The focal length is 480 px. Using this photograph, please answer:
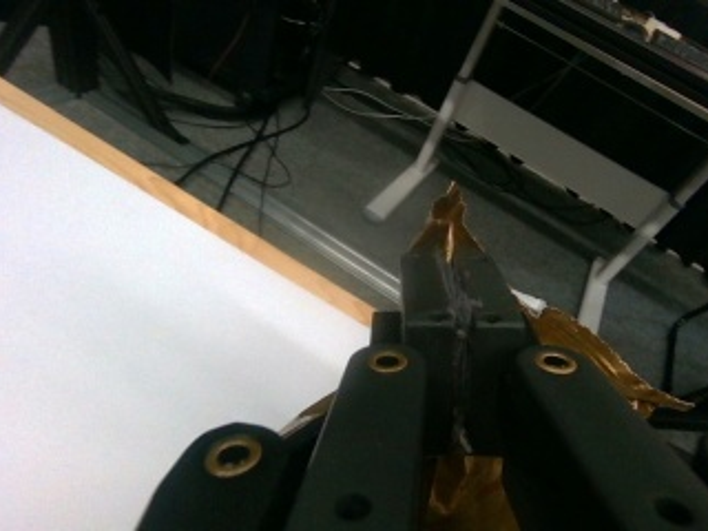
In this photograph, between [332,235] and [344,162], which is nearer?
[332,235]

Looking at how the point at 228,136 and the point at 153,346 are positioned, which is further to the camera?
the point at 228,136

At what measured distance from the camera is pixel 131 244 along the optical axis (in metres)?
0.402

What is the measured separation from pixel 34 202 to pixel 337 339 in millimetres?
264

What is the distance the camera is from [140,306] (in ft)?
1.202

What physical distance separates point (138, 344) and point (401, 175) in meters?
1.441

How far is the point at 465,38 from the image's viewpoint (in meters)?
1.866

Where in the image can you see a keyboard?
(702, 60)

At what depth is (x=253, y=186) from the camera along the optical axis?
1473mm

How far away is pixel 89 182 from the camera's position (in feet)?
1.418

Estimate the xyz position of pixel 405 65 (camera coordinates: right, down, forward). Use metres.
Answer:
(0.225, -0.859, 2.047)

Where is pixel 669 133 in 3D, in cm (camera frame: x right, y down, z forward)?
(106.2, -44.4, 152.7)

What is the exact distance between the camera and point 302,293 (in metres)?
0.417

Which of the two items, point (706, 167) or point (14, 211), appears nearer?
point (14, 211)

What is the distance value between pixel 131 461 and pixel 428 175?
1.623m

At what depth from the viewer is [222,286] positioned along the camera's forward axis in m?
0.398

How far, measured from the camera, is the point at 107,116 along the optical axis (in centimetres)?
147.9

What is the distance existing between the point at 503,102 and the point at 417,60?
663 mm
